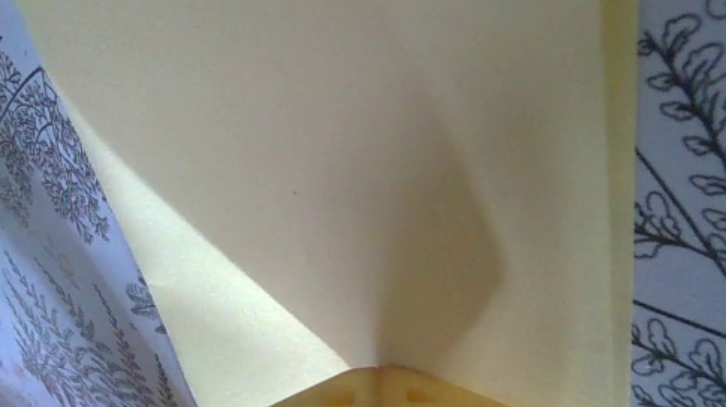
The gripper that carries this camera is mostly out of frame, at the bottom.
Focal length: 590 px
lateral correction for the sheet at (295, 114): Left
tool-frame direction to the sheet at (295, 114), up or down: Up
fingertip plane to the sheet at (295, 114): 9 mm
